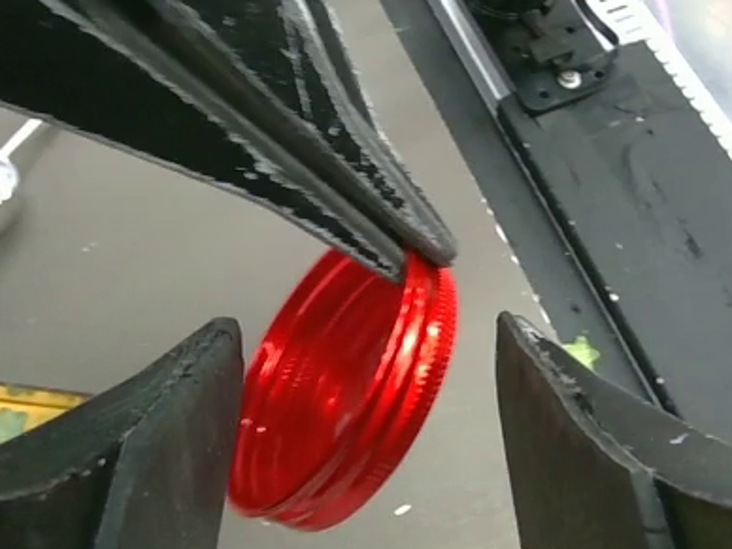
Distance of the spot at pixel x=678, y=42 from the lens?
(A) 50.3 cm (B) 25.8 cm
(A)
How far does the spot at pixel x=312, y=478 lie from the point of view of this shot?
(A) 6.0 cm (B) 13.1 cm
(B)
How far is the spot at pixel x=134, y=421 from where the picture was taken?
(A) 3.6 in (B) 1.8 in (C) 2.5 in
(A)
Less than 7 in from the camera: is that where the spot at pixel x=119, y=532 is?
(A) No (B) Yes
(B)
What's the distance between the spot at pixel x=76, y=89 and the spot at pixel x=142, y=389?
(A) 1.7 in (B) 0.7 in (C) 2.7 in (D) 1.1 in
(A)
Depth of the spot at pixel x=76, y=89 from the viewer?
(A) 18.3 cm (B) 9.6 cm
(B)
